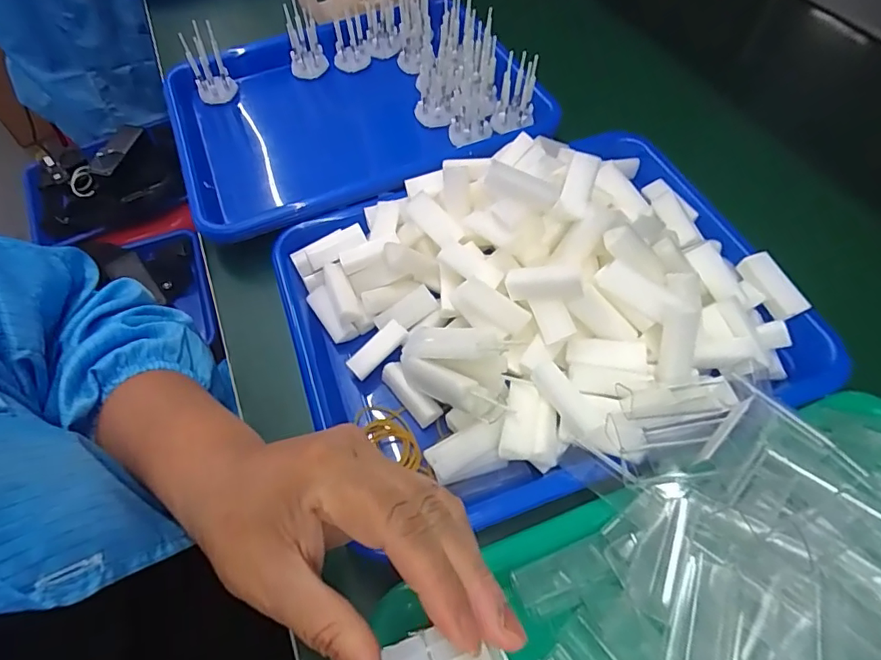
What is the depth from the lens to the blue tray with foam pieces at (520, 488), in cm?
35.0
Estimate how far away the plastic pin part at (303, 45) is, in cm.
54.5
